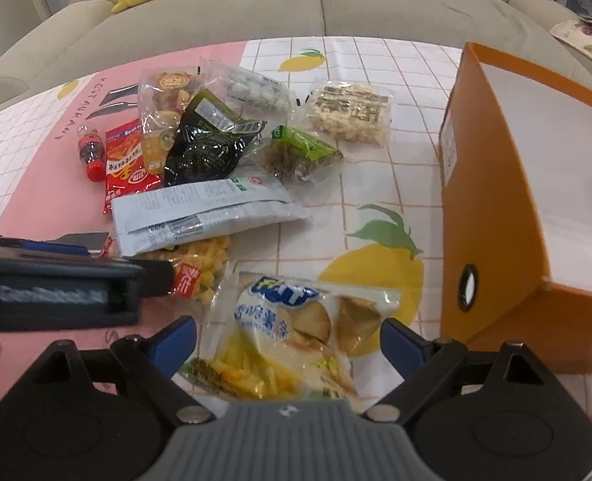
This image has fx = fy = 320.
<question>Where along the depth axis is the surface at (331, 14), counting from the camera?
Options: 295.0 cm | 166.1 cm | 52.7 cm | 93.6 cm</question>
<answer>52.7 cm</answer>
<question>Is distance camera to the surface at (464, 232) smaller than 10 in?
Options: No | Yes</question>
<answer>Yes</answer>
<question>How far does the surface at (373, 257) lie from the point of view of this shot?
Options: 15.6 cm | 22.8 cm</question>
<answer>22.8 cm</answer>
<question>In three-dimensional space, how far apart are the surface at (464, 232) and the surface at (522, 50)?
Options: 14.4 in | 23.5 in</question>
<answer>23.5 in</answer>
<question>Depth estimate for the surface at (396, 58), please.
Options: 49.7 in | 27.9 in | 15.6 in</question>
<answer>15.6 in</answer>
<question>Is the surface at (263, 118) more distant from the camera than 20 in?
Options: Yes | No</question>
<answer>No</answer>
